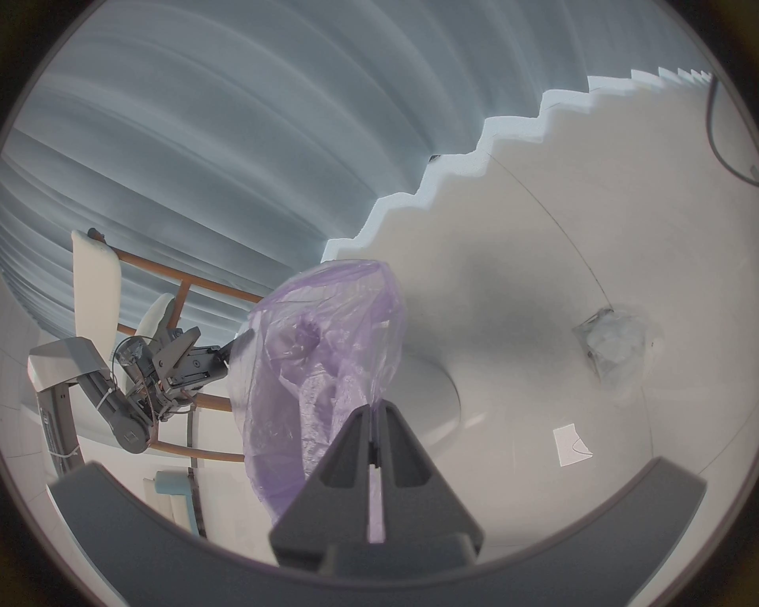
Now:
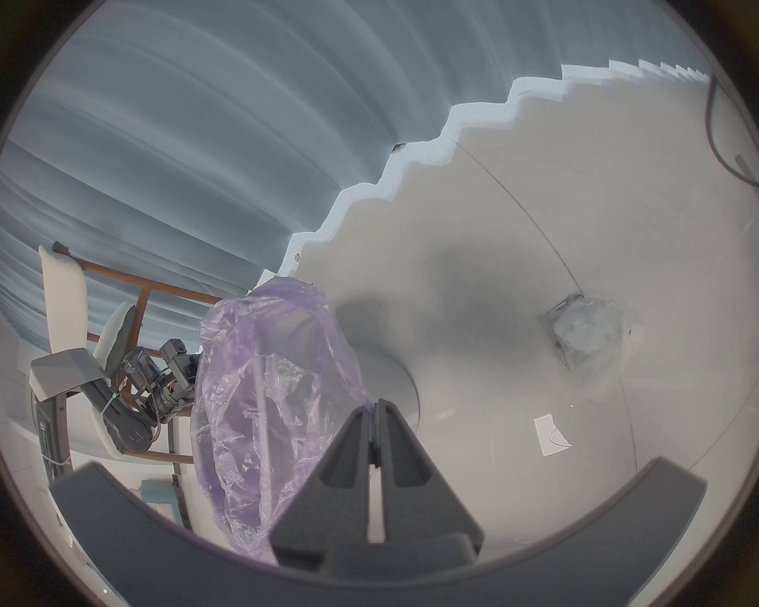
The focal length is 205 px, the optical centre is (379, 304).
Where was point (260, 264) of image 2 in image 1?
[296, 267]
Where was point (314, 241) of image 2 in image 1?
[350, 247]
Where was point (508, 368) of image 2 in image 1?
[543, 376]
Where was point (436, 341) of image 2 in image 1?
[475, 349]
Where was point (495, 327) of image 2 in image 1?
[531, 337]
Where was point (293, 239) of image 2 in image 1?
[329, 244]
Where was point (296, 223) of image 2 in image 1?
[334, 229]
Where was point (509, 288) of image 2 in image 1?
[545, 301]
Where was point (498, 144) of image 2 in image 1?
[533, 158]
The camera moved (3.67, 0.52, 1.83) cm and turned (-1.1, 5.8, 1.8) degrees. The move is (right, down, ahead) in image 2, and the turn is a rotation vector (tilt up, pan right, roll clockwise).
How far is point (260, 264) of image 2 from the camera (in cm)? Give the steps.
In image 1: (296, 267)
Lens distortion: too large to triangulate
Depth ≈ 58.5 cm
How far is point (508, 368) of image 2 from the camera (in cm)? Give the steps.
In image 1: (543, 376)
Lens distortion: too large to triangulate
Depth ≈ 22.4 cm
